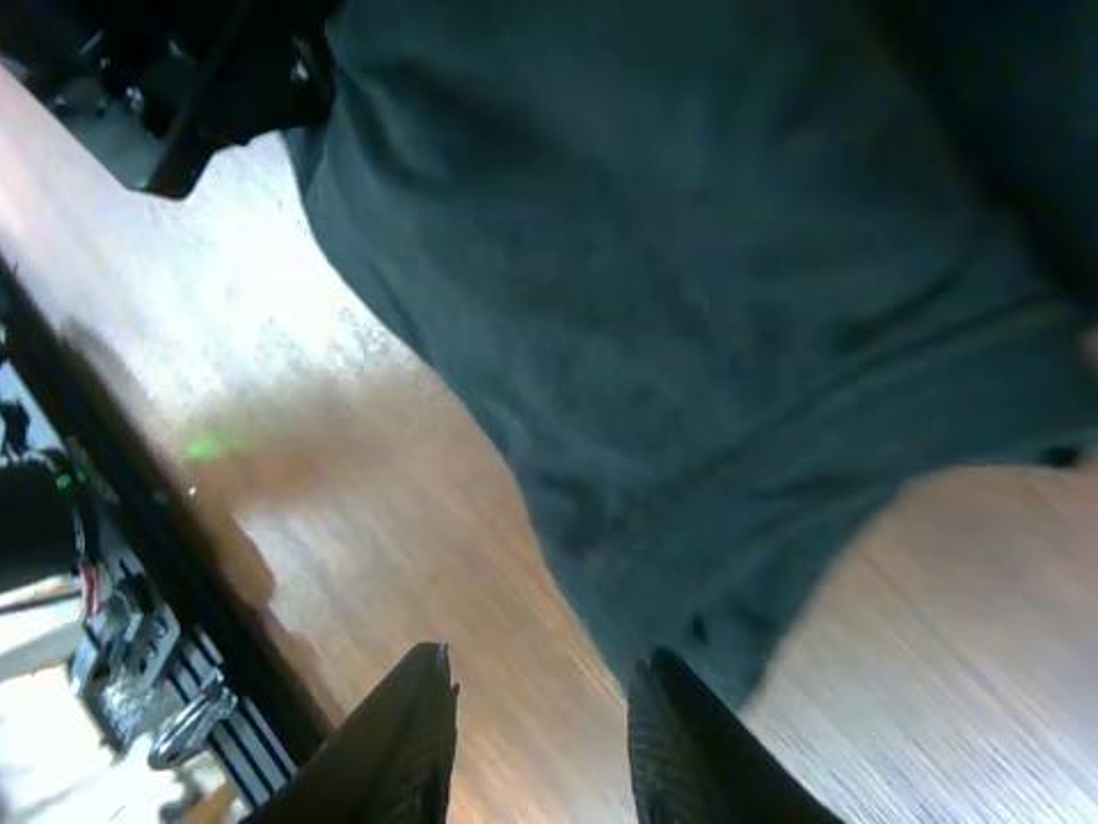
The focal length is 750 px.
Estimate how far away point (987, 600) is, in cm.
18.5
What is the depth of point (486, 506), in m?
0.27
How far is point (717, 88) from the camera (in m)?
0.19
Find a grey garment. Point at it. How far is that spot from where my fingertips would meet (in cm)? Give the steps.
Where the fingertips would meet: at (538, 682), depth ~ 9.5 cm
Grey garment: at (650, 209), depth ~ 20.7 cm
Ahead = object depth - fingertip depth = 20.7 - 9.5 = 11.2 cm
Right of the fingertips ~ 3.1 cm
Down from the fingertips ~ -9.1 cm
Total distance = sqrt(ahead**2 + right**2 + down**2) = sqrt(11.2**2 + 3.1**2 + (-9.1)**2) = 14.8 cm
